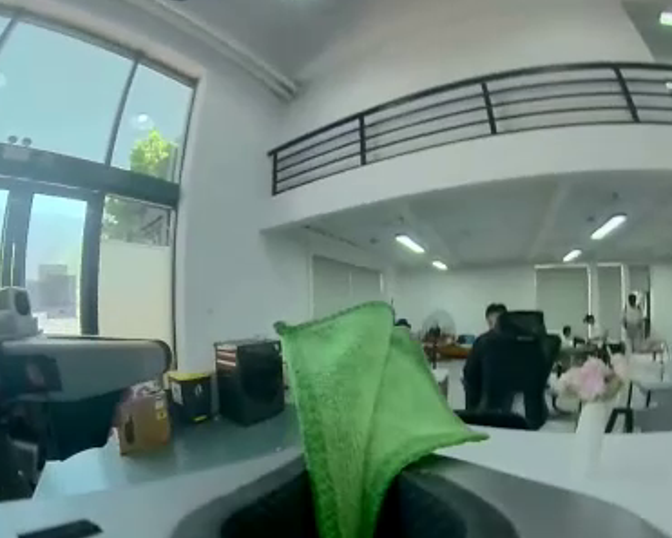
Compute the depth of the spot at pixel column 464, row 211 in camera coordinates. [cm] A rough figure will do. 353
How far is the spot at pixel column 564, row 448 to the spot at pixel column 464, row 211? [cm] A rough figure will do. 343
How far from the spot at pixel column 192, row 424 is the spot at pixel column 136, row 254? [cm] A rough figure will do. 198
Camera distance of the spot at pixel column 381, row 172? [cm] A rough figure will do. 293
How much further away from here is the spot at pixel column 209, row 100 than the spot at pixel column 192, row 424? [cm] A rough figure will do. 97
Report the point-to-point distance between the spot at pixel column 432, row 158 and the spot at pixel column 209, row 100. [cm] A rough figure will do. 299
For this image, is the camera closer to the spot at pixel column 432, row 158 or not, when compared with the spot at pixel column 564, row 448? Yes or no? no
